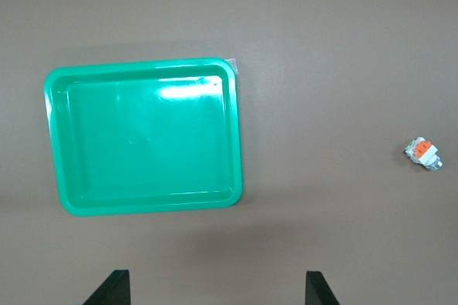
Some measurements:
how far do I still have to push forward to be even with the green tray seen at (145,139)
A rough figure will do. Tell me briefly. It's 39 cm.
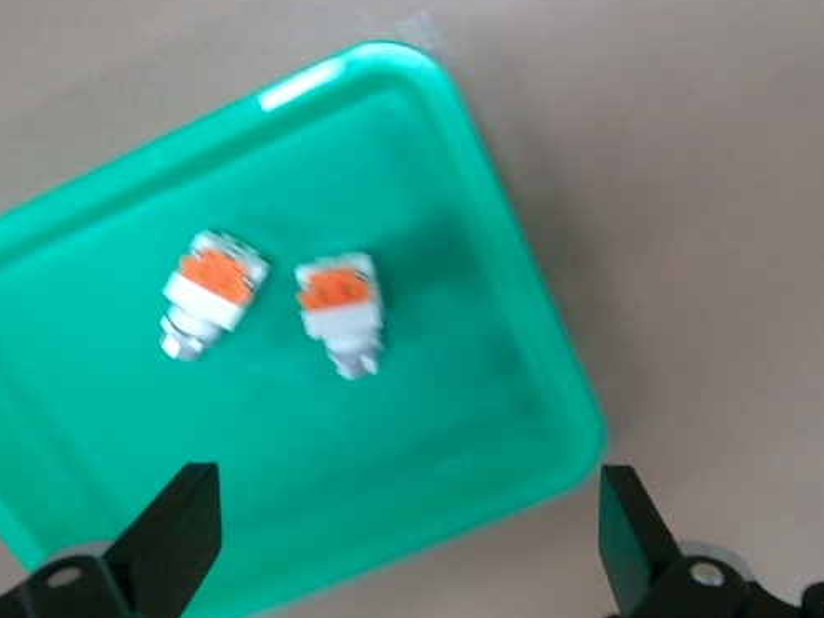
how far do I still have to push forward to be even with the green tray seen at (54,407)
A rough figure will do. Tell me briefly. It's 19 cm.
